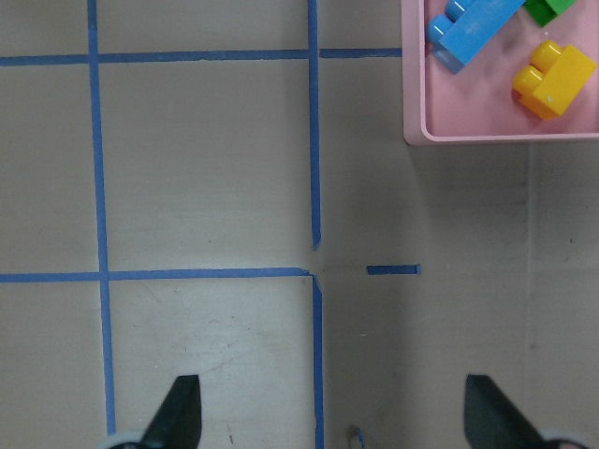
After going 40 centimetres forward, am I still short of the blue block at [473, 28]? no
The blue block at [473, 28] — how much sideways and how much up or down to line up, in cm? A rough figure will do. 16 centimetres right and 22 centimetres up.
